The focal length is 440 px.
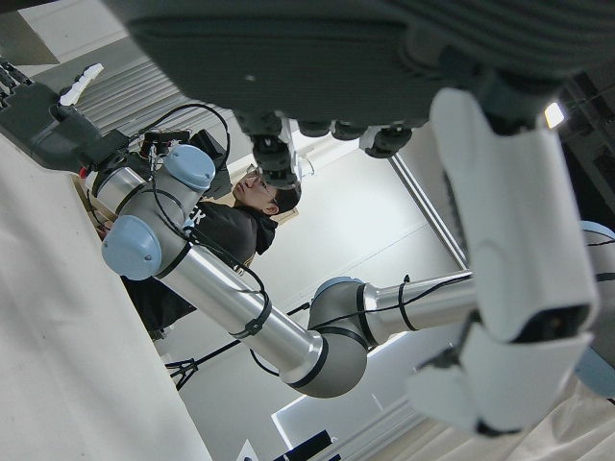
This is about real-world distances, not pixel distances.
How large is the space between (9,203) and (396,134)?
2.891ft

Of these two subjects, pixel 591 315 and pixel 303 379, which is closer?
pixel 591 315

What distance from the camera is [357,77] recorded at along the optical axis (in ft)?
0.275

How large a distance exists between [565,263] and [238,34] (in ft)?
0.223

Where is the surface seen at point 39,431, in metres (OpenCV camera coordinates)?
(-0.333, 0.252, 0.548)

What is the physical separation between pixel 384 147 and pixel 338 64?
10.7 centimetres

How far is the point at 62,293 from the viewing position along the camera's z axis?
853 millimetres

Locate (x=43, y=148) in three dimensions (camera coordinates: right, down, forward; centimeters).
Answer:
(-42.3, -12.8, 70.7)

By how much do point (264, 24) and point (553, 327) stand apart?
0.238 feet

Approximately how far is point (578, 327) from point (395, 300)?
2.579 feet

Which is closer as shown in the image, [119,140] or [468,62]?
[468,62]

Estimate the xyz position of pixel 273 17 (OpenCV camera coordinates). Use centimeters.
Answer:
(-0.6, -3.5, 7.4)

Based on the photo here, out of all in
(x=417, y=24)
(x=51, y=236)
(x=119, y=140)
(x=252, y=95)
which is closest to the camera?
(x=417, y=24)

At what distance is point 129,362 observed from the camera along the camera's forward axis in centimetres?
100.8

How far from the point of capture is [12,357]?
57.6 centimetres

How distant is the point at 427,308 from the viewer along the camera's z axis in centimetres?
82.3

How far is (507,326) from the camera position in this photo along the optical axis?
3.11 inches

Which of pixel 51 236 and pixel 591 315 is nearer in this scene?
pixel 591 315

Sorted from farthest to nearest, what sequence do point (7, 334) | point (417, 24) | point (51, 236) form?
point (51, 236), point (7, 334), point (417, 24)

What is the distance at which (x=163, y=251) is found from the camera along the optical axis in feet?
2.091

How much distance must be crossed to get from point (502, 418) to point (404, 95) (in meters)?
0.069

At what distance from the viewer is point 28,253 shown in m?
0.792

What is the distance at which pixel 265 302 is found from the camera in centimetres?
69.9
